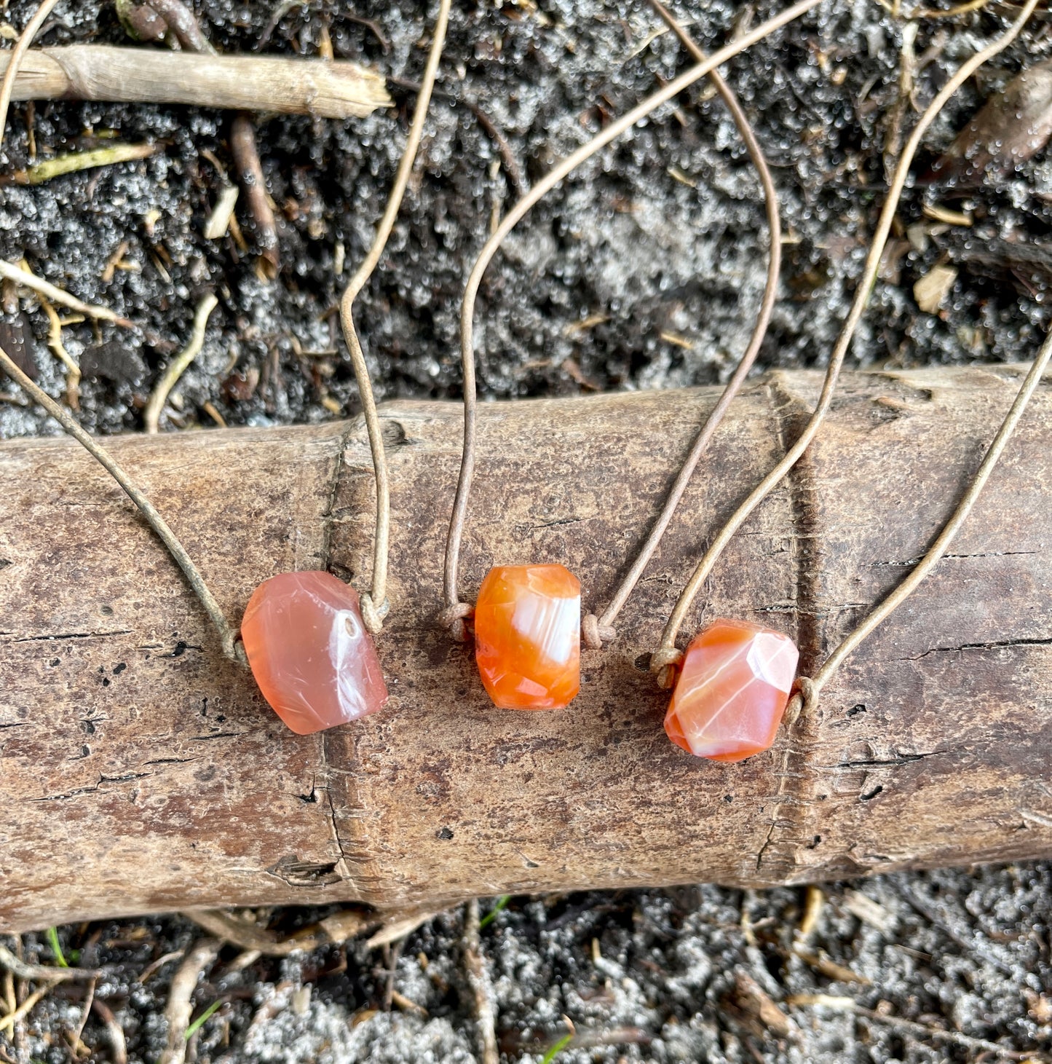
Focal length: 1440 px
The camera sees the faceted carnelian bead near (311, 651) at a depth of 15 centimetres.
